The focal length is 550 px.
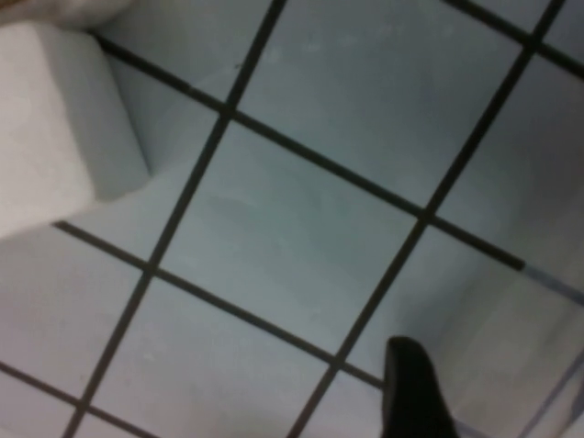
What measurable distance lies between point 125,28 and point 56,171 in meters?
0.044

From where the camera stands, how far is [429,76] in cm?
12.6

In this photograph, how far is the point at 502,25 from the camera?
123 millimetres

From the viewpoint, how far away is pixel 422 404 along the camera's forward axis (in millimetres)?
86

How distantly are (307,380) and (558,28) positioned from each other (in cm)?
10.2

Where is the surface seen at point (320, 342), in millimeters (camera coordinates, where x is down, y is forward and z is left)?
(32, 142, -7)

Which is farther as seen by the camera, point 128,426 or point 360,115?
point 128,426

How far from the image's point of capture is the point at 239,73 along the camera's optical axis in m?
0.127

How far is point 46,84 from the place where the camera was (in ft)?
0.316

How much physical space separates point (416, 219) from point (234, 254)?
0.045 meters

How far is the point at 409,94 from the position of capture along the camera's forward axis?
12.7cm

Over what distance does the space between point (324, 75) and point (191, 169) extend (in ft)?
0.125

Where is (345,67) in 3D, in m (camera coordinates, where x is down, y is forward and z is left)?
(-0.034, 0.126, -0.012)

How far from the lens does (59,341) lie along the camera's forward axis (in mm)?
145

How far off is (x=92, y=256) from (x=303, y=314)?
5.5 cm

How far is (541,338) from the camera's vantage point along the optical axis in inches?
5.51

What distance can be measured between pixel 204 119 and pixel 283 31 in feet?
0.088

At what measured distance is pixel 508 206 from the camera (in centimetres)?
13.2

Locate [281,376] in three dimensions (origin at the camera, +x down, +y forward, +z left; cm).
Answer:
(4.1, 14.4, 0.3)
